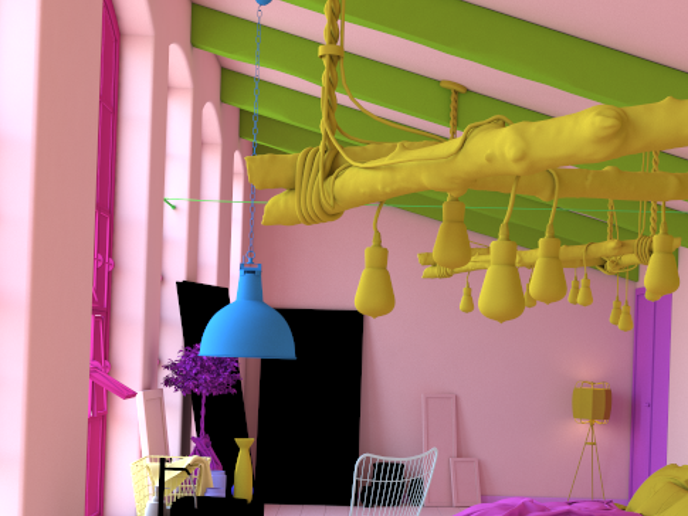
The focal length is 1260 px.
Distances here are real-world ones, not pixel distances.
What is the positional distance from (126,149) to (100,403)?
1470 mm

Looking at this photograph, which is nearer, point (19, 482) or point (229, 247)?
point (19, 482)

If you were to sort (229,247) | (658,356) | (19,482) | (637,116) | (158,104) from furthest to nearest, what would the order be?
(658,356), (229,247), (158,104), (19,482), (637,116)

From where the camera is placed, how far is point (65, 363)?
17.4ft

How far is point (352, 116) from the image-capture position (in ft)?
35.8

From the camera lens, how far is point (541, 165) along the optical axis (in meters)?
2.56

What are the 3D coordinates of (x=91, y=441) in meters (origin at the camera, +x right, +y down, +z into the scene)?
(-1.38, 1.01, 6.96)

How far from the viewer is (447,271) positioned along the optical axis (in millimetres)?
8743

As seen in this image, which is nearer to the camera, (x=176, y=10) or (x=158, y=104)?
(x=158, y=104)

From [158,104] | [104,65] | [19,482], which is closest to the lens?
[19,482]

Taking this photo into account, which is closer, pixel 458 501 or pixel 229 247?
pixel 229 247

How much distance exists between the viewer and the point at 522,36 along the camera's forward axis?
689 centimetres

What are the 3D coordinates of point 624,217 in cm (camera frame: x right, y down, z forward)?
(244, -35, 1086)

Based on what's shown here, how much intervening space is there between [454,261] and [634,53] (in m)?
4.01

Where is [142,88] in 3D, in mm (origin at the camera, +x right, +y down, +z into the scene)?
(-1152, -968, 7411)

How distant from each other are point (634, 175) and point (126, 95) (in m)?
4.50

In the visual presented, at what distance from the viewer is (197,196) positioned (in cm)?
959

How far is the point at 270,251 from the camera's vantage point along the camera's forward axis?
14.6m

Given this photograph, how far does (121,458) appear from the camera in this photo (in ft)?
23.8

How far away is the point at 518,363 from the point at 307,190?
37.7 ft

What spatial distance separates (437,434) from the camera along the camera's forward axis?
46.7 ft

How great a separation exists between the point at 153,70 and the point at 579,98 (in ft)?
8.93

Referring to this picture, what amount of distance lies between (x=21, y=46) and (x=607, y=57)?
3366 millimetres
